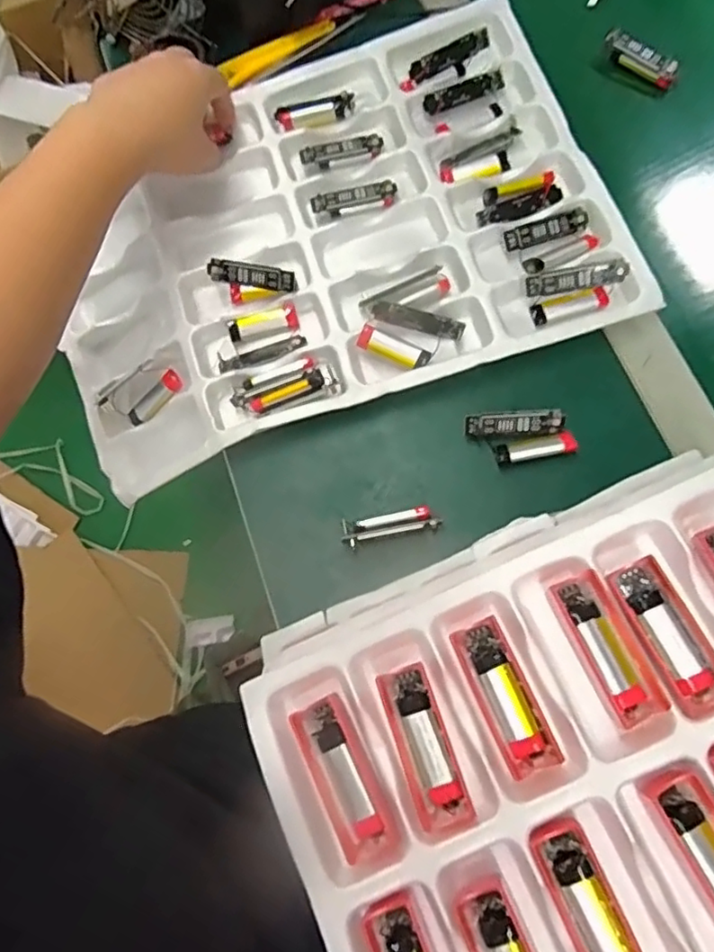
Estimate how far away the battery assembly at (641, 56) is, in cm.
52.0
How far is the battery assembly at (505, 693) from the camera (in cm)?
33.0
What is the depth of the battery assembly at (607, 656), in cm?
33.4
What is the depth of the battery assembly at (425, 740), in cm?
32.6
